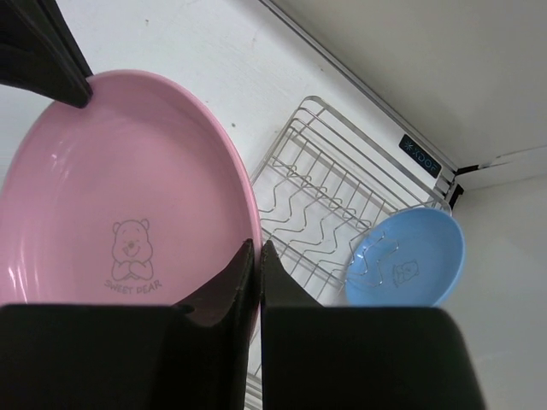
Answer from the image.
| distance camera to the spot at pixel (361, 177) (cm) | 61.1 |
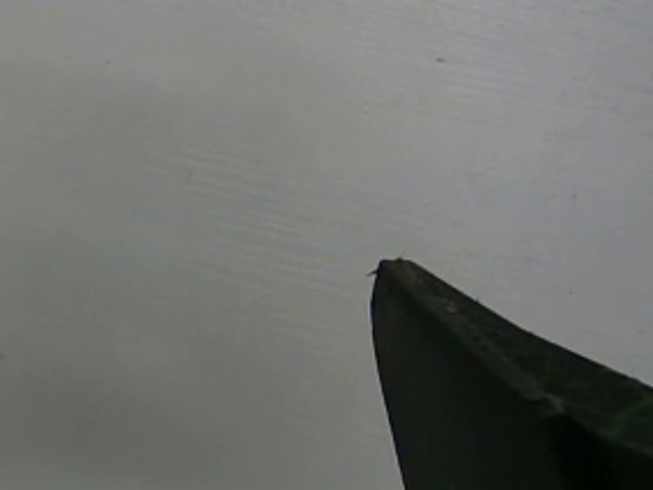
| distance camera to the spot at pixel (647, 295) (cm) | 38.5 |
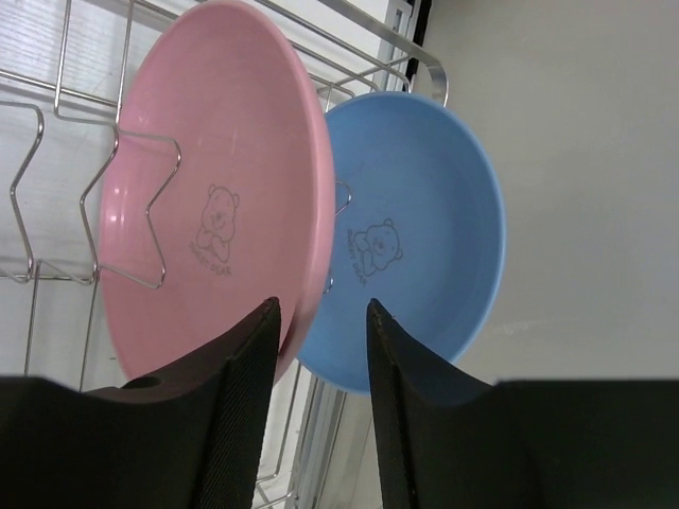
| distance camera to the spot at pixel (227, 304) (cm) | 20.6 |
